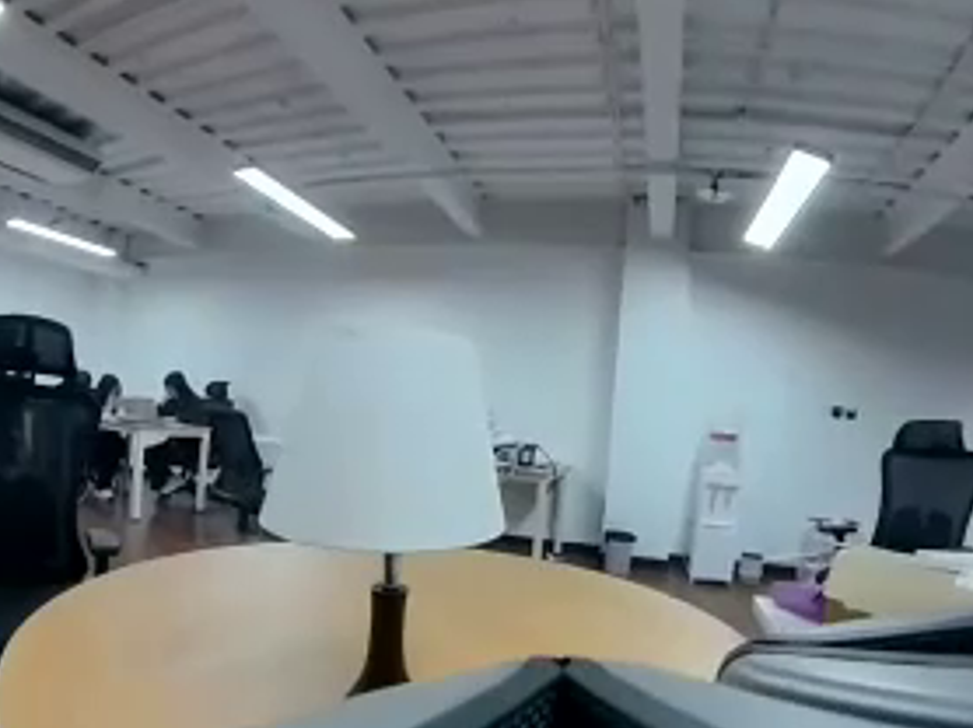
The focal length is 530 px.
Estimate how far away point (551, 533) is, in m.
4.273
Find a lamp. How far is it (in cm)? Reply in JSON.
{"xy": [383, 446], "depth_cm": 38.3}
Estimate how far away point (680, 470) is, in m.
4.039
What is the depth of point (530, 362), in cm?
441.6
